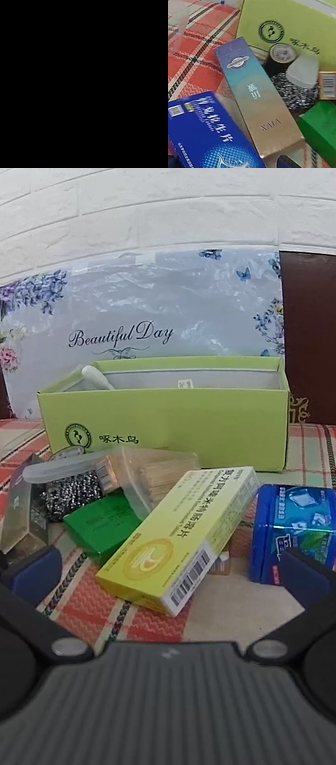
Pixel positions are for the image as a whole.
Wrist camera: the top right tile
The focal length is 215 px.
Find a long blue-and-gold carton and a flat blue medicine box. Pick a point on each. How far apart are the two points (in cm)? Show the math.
Long blue-and-gold carton: at (255, 96), depth ≈ 19.1 cm
Flat blue medicine box: at (218, 154), depth ≈ 14.4 cm
Offset across the image ≈ 5.2 cm
Depth offset = 19.1 − 14.4 = 4.7 cm
Total distance = √(offset across the image² + depth offset²) = √(5.2² + 4.7²) = 7.0 cm
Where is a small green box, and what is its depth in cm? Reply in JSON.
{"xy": [327, 133], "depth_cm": 18.8}
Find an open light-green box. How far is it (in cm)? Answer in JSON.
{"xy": [316, 26], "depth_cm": 24.9}
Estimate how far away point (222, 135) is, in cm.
15.7
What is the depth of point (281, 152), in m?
0.161
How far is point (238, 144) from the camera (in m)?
0.152
